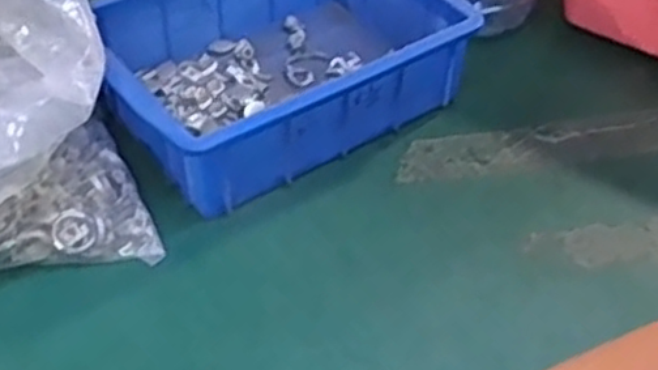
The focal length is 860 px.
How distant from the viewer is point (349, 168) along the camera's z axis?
1.966ft

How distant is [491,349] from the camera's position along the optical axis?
0.49 meters

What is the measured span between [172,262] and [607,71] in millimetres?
376

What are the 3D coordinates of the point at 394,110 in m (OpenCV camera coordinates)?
(0.047, -0.052, 0.613)

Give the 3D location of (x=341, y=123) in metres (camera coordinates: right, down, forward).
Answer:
(0.009, -0.041, 0.581)

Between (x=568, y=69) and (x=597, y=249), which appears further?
(x=568, y=69)

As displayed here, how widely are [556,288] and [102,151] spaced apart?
0.30 metres

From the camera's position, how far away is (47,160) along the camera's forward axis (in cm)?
50.9

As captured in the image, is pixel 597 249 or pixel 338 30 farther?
pixel 338 30

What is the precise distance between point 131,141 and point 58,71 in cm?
14.3

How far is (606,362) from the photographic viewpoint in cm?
38.4

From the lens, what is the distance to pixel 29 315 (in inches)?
19.57

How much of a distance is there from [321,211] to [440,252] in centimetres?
8.4

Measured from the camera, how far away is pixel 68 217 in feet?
1.71

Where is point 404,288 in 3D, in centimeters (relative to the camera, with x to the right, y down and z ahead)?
(4.6, 6.3, 52.2)

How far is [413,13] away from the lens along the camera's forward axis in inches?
25.89

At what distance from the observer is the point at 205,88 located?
2.082 ft

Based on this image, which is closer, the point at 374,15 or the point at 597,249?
the point at 597,249

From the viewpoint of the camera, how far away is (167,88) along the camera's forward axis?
636mm

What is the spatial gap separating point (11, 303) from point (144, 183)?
0.12 m

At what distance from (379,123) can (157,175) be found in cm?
15.9
